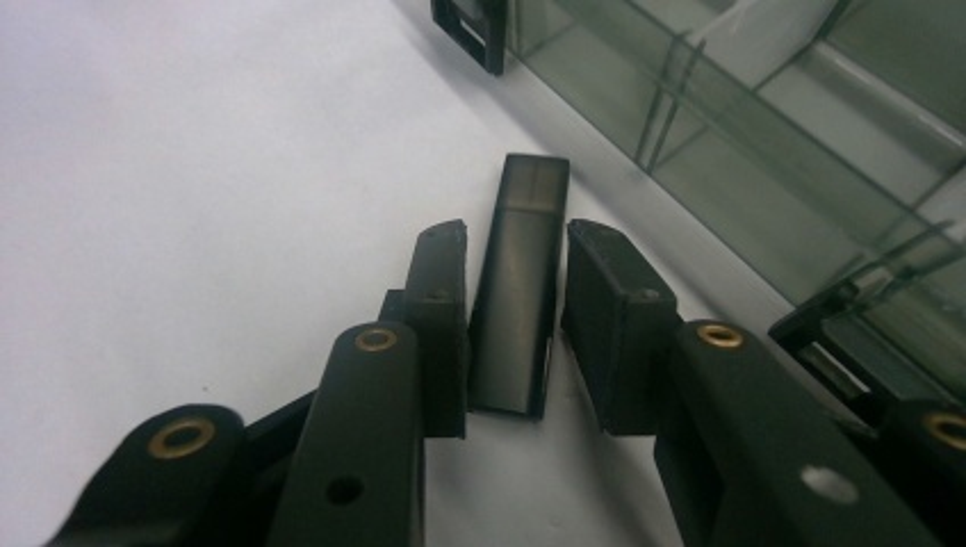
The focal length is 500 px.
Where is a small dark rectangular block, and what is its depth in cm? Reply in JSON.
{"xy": [518, 308], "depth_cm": 9.7}
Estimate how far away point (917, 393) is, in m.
0.078
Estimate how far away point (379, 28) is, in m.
0.147
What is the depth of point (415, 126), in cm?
13.4
